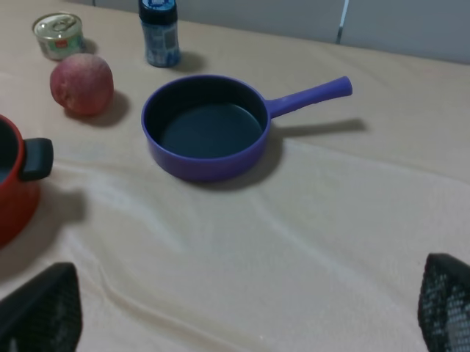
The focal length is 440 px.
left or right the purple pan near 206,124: left
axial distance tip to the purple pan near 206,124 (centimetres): 41
